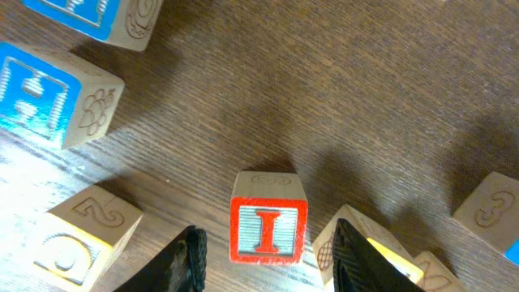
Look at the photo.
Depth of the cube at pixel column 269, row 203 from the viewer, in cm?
~10.1 centimeters
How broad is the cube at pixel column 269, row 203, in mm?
~29 millimeters
